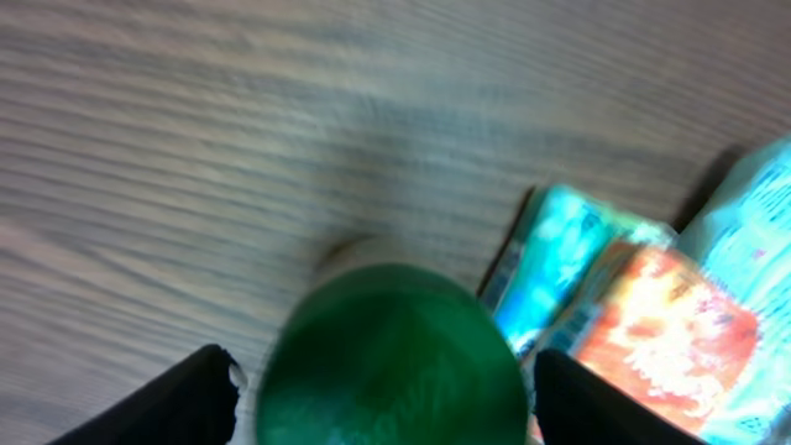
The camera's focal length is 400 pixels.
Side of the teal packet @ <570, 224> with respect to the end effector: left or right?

Right

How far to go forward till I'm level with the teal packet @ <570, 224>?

0.072 m

